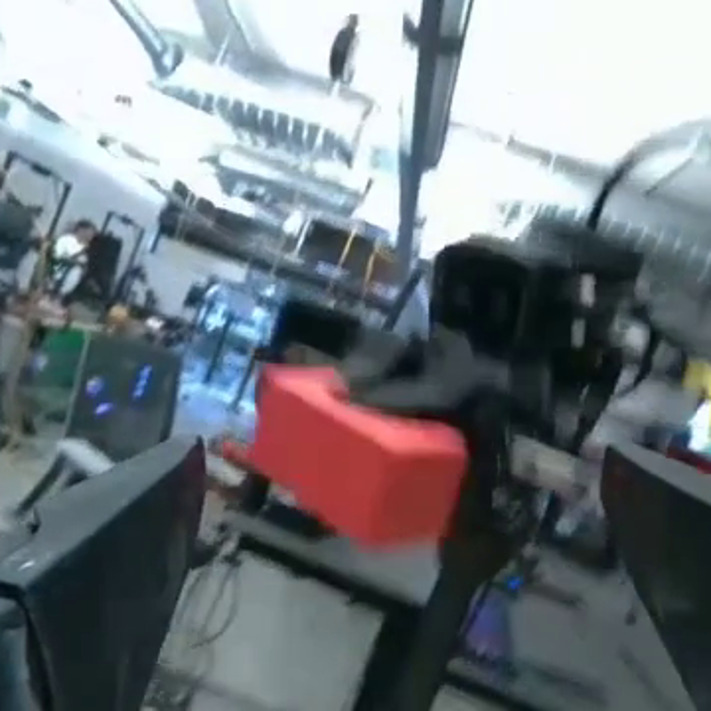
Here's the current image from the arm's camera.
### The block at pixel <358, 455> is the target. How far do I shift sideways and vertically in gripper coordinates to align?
left 0.009 m, down 0.025 m

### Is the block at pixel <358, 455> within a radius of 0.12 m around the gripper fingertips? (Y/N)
Y

